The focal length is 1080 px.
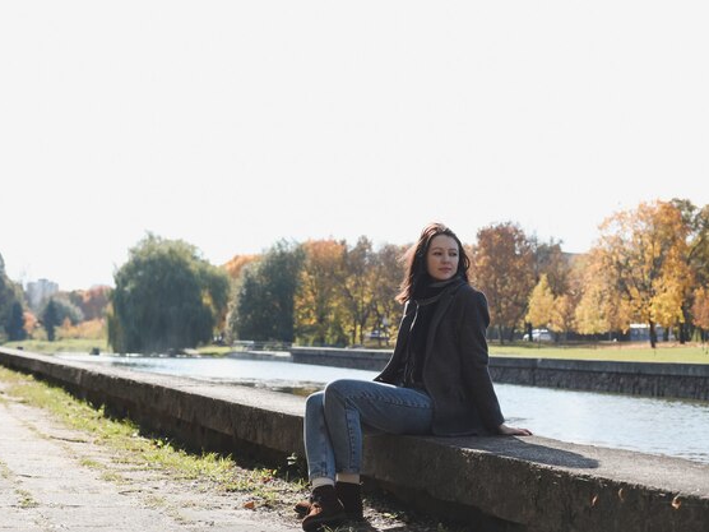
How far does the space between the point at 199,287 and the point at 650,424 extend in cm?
4541

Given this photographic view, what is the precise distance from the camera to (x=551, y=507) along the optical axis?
12.9ft

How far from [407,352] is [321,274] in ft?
237

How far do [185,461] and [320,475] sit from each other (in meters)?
2.52

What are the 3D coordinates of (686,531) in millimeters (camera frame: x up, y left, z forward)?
(-823, -1031, 3345)

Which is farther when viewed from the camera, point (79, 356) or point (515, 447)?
point (79, 356)

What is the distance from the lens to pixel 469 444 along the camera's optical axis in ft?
15.5

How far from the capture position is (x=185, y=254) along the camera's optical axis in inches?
2662

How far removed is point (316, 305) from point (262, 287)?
4.27 metres

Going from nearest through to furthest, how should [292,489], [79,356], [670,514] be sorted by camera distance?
[670,514]
[292,489]
[79,356]

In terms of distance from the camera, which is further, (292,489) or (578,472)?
(292,489)

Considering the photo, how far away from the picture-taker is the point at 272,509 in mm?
5520

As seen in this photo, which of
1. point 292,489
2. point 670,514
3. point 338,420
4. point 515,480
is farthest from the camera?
point 292,489

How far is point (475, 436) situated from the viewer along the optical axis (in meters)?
5.01

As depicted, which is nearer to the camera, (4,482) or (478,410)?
(478,410)

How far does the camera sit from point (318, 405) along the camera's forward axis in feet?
16.8

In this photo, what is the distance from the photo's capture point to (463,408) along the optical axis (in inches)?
200

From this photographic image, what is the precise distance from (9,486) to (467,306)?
2.74 m

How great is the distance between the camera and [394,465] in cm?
521

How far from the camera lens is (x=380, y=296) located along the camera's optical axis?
247 ft

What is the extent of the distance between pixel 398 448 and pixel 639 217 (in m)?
55.2

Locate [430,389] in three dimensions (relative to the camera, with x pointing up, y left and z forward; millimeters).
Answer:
(-585, -359, 5106)

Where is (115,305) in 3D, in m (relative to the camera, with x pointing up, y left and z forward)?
(-2.42, 14.64, 66.35)
